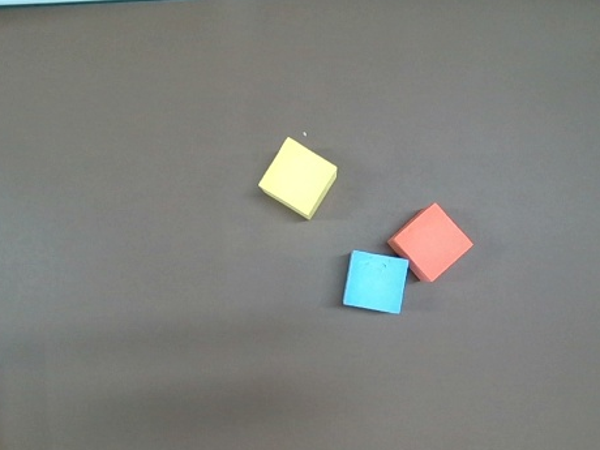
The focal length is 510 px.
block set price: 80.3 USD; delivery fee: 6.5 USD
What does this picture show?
It shows a few small coloured blocks seen from above on a plain, dull surface.

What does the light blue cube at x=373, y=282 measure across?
0.064 m

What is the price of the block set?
80.3 USD

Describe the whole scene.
Three plain coloured cubes, one yellow, one blue and one orange-red, sit on a flat grey-brown surface. The blue and orange-red cubes are close together, while the yellow one is a little apart from them. The rest of the surface is mostly empty, with a pale strip along the top left edge.

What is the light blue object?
A cube-shaped block

